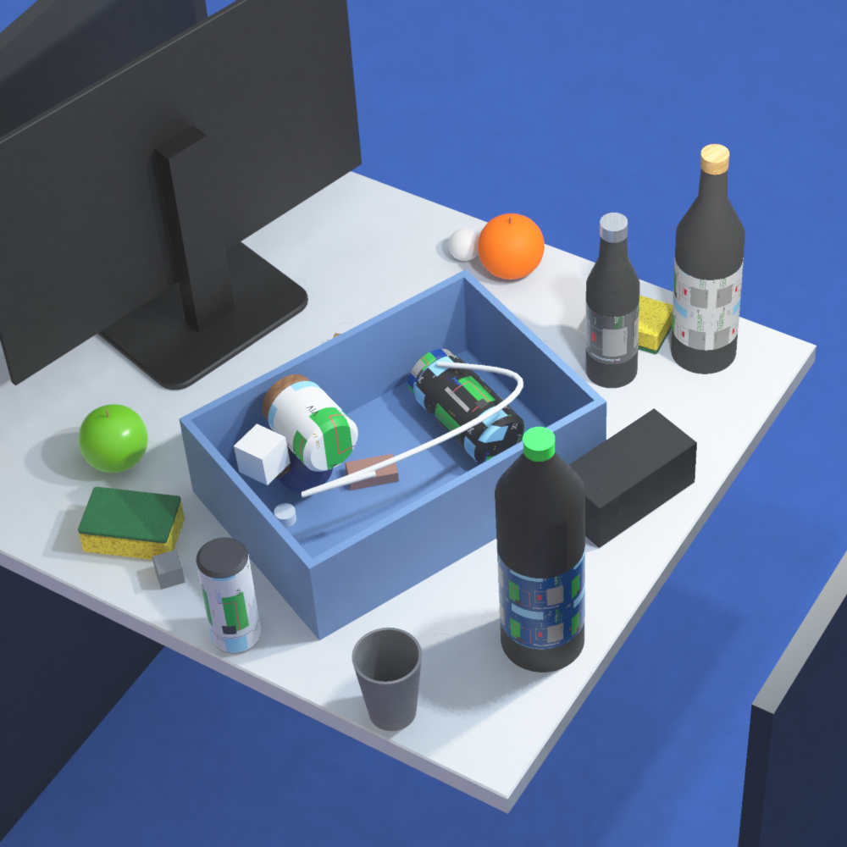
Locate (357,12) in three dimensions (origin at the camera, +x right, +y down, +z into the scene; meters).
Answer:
(-0.128, -0.800, 4.392)

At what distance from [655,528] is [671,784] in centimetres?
81.7

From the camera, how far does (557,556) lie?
219.3 cm

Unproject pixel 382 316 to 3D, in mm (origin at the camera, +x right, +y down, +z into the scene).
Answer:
(-46, -120, 2523)

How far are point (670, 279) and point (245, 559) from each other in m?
1.721

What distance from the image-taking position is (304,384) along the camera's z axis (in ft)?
7.996

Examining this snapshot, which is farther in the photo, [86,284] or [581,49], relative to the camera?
[581,49]

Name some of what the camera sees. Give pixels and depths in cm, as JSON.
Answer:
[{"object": "bottle", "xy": [612, 309], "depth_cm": 250.1}]

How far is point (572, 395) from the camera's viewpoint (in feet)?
8.069

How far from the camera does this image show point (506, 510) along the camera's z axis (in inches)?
85.34

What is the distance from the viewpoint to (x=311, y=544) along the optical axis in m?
2.457

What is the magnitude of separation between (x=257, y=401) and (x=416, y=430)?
19.6cm

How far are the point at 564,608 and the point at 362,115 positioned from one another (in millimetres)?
2080

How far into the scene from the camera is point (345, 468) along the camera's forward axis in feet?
8.295

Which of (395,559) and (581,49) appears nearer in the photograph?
(395,559)

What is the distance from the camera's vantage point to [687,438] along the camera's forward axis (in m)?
2.447

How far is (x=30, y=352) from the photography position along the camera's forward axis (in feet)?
8.294

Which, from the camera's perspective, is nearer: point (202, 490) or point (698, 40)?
point (202, 490)
